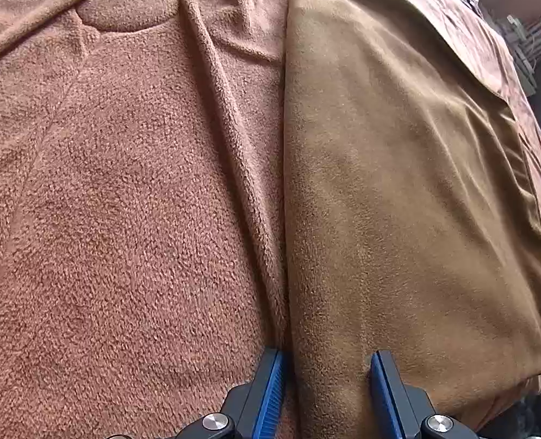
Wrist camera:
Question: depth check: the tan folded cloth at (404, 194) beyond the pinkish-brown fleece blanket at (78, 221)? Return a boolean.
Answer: true

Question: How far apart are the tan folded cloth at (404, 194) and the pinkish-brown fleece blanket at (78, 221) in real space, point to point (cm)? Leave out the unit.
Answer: 13.4

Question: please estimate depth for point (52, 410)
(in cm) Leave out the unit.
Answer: 6.7

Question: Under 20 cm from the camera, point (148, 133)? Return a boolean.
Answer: true

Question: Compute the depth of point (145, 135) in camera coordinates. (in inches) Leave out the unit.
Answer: 4.5

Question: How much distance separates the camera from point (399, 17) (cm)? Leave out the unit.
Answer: 23.6

